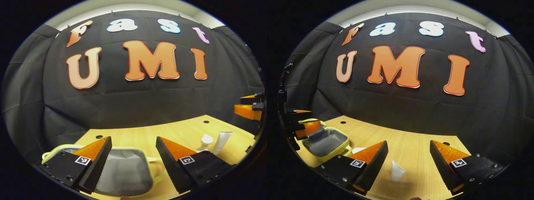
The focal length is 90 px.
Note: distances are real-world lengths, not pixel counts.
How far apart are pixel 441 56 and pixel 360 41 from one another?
0.650 meters

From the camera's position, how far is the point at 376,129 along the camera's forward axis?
1.981 ft

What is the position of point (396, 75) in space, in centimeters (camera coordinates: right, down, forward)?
(-2.8, -16.1, 50.2)

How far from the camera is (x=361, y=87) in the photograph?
575mm

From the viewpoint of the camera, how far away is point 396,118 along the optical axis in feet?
1.955

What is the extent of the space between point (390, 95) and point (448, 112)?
39.4 centimetres

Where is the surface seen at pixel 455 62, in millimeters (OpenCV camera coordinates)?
(327, -263, 423)

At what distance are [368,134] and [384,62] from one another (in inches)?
20.88

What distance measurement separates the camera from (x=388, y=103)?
0.567 metres

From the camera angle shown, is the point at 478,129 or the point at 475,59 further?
the point at 478,129

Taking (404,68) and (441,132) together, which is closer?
(404,68)

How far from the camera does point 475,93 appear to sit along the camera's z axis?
1.426 feet

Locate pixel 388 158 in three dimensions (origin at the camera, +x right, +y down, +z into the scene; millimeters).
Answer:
(-64, 317, 335)

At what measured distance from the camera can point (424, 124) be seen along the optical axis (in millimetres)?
565

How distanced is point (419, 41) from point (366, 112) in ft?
2.207

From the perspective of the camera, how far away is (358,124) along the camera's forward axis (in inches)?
24.40

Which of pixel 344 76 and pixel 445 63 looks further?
pixel 344 76

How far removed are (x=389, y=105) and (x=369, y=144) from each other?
0.302 m

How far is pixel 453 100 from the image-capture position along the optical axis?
0.479 meters

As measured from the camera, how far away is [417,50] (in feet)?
1.480

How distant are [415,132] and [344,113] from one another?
0.640 metres
